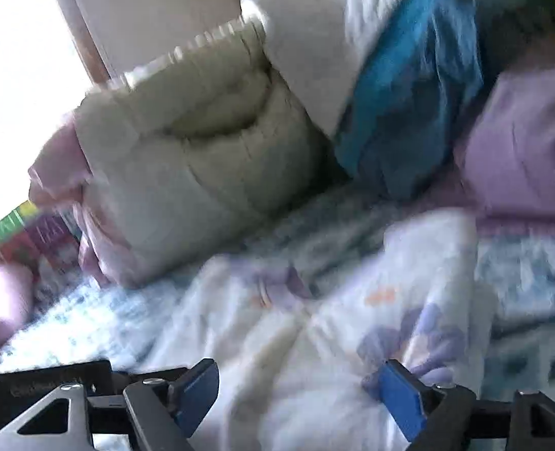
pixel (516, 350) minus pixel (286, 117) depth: -453 mm
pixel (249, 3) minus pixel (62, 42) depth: -831 mm
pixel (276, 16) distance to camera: 615 mm
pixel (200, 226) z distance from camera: 640 mm
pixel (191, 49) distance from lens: 662 mm
